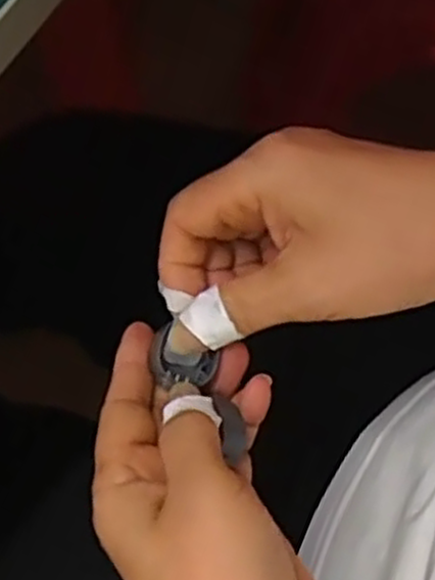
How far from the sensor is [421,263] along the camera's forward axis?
0.27 m

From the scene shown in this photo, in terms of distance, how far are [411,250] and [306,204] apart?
0.122 feet

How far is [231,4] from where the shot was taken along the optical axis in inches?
42.08

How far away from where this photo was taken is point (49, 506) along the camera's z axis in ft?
1.53

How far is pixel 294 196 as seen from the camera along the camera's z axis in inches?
10.70

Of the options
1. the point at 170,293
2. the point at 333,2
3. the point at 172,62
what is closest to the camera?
the point at 170,293

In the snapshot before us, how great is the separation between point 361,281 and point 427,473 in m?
0.10

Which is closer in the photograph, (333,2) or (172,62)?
(333,2)

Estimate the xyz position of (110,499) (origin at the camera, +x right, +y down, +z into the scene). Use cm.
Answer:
(-3.7, 7.2, 26.4)

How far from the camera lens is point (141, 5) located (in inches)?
41.80

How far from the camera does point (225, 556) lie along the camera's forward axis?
0.24m

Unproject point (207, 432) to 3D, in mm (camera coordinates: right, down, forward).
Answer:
(-4, 50, 273)

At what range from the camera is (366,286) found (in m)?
0.27

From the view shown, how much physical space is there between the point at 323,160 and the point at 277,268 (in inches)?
1.55

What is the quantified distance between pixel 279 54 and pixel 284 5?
60mm

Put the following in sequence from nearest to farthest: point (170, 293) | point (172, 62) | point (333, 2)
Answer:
point (170, 293) → point (333, 2) → point (172, 62)

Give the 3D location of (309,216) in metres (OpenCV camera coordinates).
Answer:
(0.031, -0.024, 0.273)

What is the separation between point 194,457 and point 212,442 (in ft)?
0.04

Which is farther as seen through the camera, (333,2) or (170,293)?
(333,2)

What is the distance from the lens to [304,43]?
102.8cm

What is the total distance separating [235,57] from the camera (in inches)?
42.72
